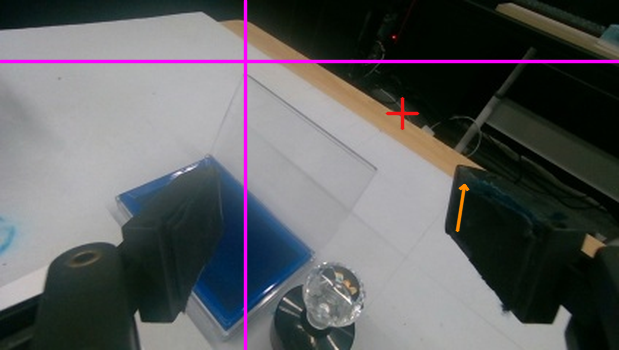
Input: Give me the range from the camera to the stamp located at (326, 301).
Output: 166 millimeters
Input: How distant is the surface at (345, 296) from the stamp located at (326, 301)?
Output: 11 millimeters
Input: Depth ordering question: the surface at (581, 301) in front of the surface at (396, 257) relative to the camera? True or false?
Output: true
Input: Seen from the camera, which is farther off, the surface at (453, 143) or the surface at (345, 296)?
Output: the surface at (453, 143)
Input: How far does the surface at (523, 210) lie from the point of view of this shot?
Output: 70 millimeters
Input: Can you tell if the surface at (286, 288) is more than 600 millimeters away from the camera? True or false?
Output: false
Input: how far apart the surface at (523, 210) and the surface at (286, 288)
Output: 195 millimeters
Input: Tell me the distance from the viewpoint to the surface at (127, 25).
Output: 466 millimeters
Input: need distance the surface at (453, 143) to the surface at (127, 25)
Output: 1724 millimeters
